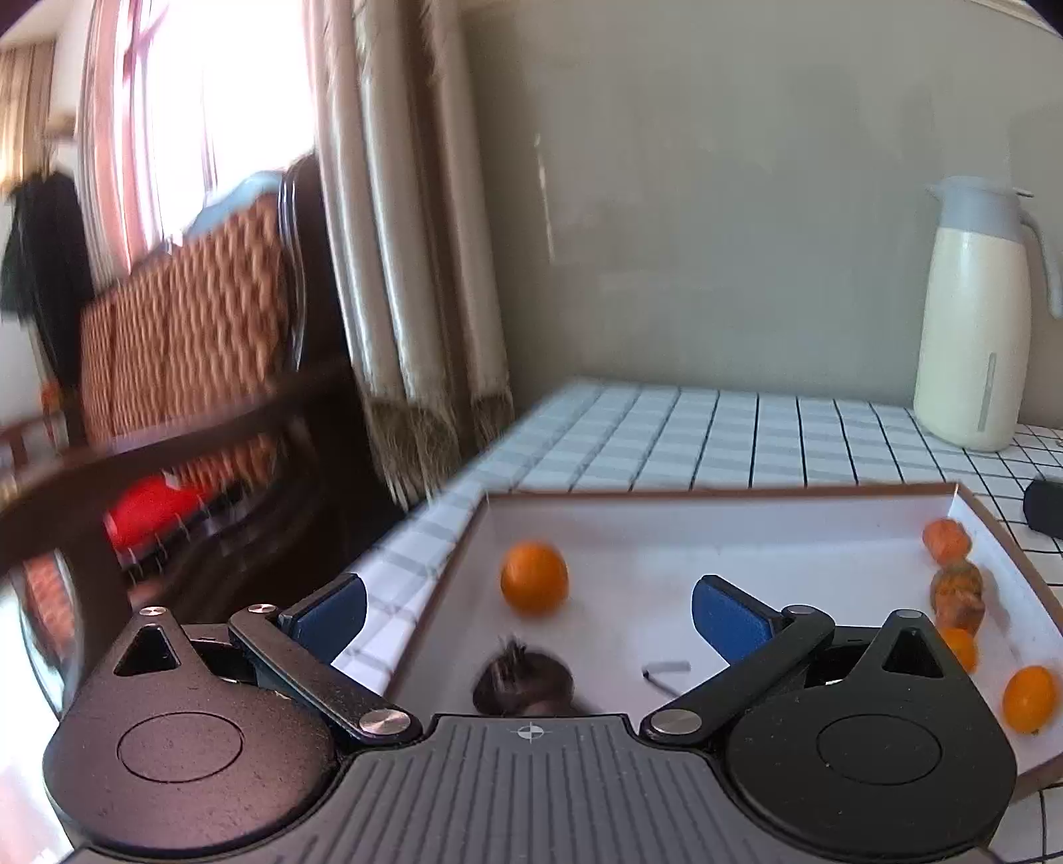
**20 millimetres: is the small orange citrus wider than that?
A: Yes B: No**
A

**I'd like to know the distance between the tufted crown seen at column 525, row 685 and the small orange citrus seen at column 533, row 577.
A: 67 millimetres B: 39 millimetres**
A

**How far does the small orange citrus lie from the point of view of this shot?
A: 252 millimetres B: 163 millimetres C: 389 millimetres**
A

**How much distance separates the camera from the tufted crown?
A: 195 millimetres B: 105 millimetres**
A

